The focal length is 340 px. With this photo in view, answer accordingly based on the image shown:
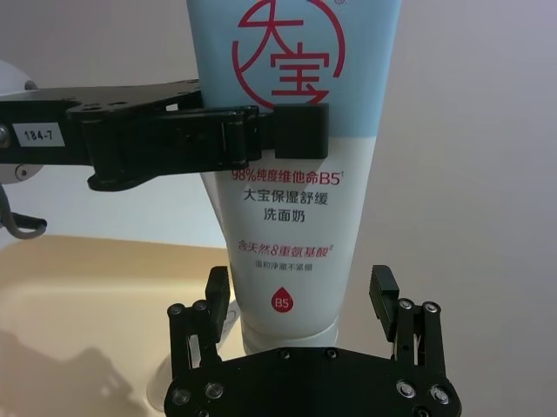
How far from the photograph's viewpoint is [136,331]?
421 mm

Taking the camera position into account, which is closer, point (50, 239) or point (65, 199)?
point (50, 239)

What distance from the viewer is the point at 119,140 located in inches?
4.02

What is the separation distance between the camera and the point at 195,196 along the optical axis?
697 millimetres

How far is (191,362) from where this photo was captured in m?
0.131

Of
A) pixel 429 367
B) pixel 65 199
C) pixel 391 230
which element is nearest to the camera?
pixel 429 367

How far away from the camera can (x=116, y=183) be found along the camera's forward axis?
3.81 inches

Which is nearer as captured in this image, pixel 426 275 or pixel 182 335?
pixel 182 335

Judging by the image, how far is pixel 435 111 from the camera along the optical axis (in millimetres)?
368

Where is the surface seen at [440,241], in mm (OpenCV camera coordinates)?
(162, 34, 343)

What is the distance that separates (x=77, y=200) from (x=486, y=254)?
22.02 inches

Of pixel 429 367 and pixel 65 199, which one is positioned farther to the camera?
pixel 65 199

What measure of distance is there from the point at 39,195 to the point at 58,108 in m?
0.497

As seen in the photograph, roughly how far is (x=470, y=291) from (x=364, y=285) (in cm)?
12.0

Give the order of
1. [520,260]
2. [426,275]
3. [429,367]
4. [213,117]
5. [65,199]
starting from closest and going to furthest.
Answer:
1. [213,117]
2. [429,367]
3. [520,260]
4. [426,275]
5. [65,199]

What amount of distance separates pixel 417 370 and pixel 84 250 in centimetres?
39.6

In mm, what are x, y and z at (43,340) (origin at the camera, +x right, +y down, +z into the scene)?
(-252, 141, 360)

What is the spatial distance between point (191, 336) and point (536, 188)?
302mm

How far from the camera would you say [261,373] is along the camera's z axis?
11.3 cm

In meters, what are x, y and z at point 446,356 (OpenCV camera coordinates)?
(0.159, 0.141, 0.323)

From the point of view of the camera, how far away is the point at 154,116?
103 mm

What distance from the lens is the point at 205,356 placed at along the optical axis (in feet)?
0.427

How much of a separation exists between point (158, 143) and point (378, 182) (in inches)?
13.49
